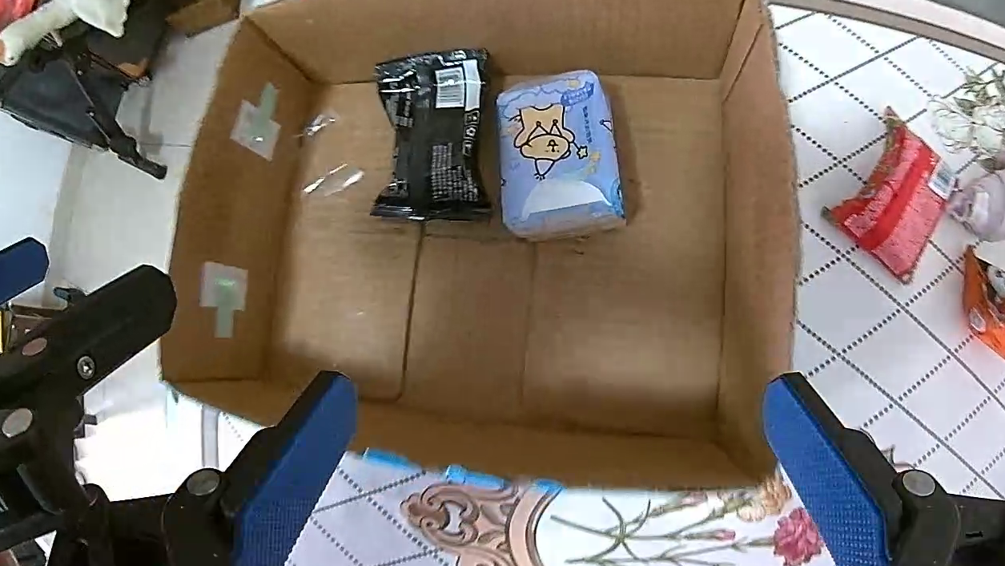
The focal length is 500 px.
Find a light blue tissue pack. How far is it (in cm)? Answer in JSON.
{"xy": [563, 156], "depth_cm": 28.6}
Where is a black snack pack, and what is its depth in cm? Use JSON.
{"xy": [435, 140], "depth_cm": 30.8}
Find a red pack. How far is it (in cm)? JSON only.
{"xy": [891, 196], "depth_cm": 26.6}
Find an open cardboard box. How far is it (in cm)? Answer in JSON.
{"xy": [755, 188], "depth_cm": 23.7}
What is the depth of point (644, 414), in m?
0.279
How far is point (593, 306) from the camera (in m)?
0.297
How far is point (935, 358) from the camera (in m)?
0.269
